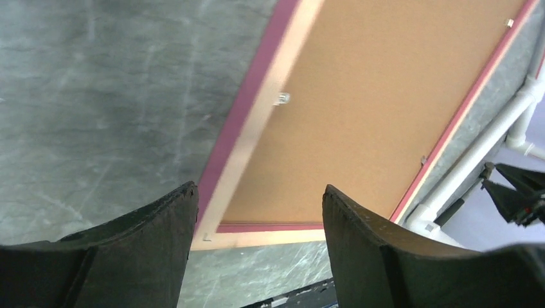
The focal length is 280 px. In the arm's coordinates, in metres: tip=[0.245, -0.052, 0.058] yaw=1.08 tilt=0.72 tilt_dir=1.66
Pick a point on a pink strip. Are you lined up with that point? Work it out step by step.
Pink strip: pixel (216, 169)
Spot straight below the gripper: (230, 162)
Error right in the image: about -0.007 m
Error up in the image: about -0.007 m
Image right, in the arm's axes = (cos(yaw), sin(yaw)) = (cos(1.08), sin(1.08)) = (0.471, 0.882)
Image up, in the arm's axes = (-sin(yaw), cos(yaw)) = (-0.882, 0.471)
Move = error right * image right + error up * image up = -0.007 * (0.471, 0.882) + (-0.007) * (-0.882, 0.471) = (0.003, -0.009) m
Target = tip + move = (0.245, -0.052) + (0.003, -0.009) = (0.248, -0.061) m
Length of the move = sqrt(0.003^2 + (-0.009)^2) = 0.009 m
Lined up (within 0.02 m)? 0.009 < 0.02, so yes
